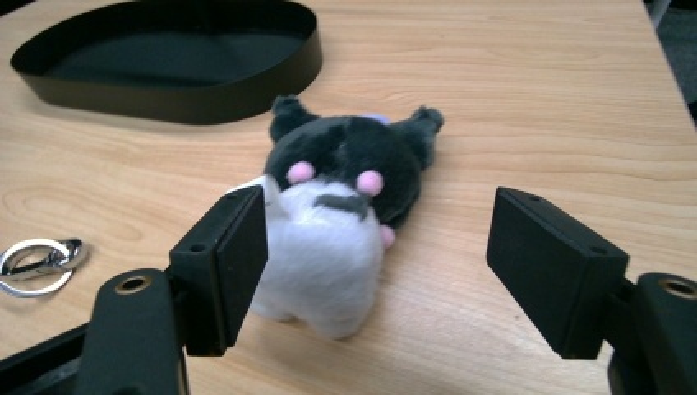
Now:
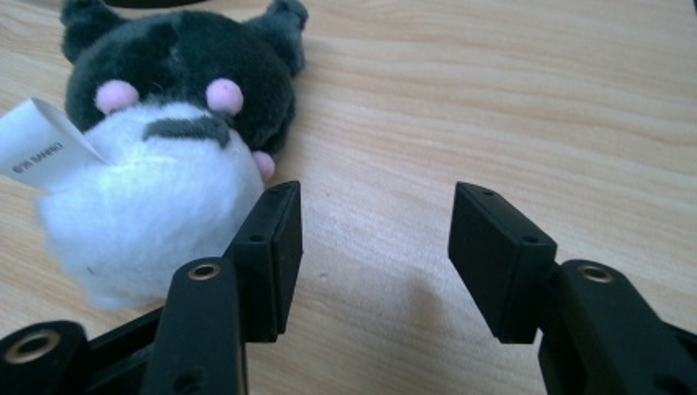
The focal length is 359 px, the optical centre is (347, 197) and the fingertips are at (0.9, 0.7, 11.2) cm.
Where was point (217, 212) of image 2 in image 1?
[349, 265]
